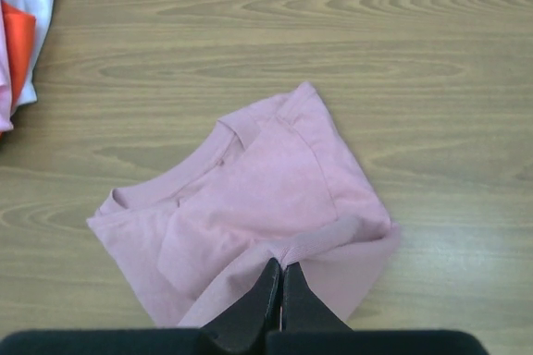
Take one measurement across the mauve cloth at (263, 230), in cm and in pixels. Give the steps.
Actual size ≈ 25.3 cm
Opposite edges: (146, 309), (359, 167)
Size in pixels = √((359 − 146)² + (309 − 167)²) = 256 px
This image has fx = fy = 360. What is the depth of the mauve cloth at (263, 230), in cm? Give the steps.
Depth = focal length × actual size / size in pixels = 360 × 25.3 / 256 = 35.6 cm
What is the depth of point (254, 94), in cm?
37.9
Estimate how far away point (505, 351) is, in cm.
32.3
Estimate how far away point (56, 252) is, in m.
0.388
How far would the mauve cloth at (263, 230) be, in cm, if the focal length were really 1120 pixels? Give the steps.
Depth = focal length × actual size / size in pixels = 1120 × 25.3 / 256 = 110.7 cm
